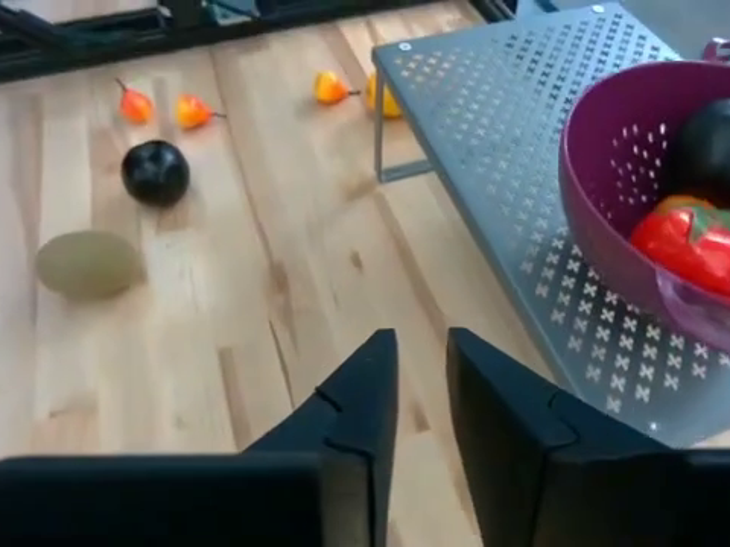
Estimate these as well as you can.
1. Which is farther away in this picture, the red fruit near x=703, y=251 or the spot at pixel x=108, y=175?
The spot at pixel x=108, y=175
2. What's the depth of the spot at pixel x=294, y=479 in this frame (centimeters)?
Roughly 3 centimetres
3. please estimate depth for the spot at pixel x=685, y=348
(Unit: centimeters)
Roughly 23 centimetres
